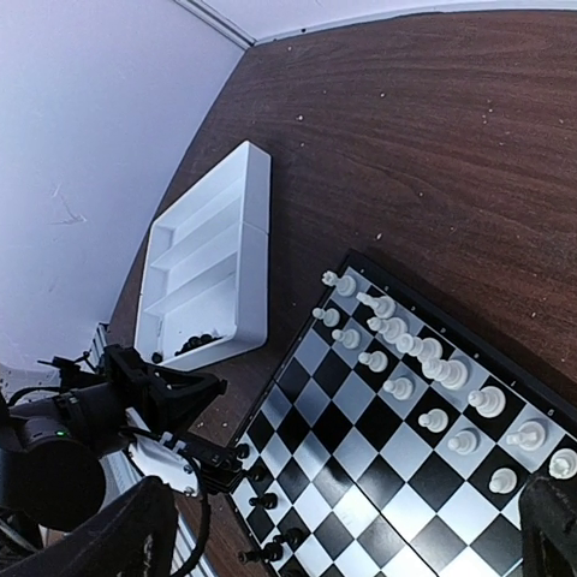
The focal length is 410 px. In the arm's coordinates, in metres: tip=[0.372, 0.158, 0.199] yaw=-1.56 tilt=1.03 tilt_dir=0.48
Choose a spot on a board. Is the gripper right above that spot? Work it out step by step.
Board: at (385, 501)
Going straight down, the gripper lands at: (517, 471)
Error right in the picture ≈ -0.099 m
Error up in the picture ≈ -0.015 m
Picture right, in the arm's axes = (cos(yaw), sin(yaw)) = (cos(-1.56), sin(-1.56)) = (0.011, -1.000)
Picture up, in the arm's axes = (-sin(yaw), cos(yaw)) = (1.000, 0.011)
Move = error right * picture right + error up * picture up = -0.099 * (0.011, -1.000) + (-0.015) * (1.000, 0.011) = (-0.016, 0.099) m
New position = tip + move = (0.372, 0.158) + (-0.016, 0.099) = (0.356, 0.257) m
Distance to move = sqrt((-0.016)^2 + 0.099^2) = 0.100 m
Lined up (within 0.02 m)? 0.100 >= 0.02, so no
